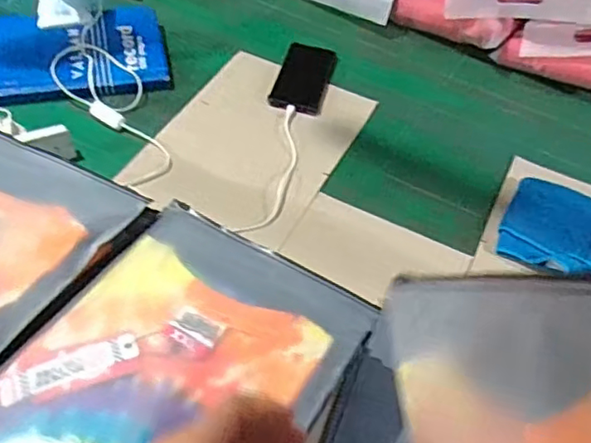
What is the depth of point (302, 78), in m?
0.955
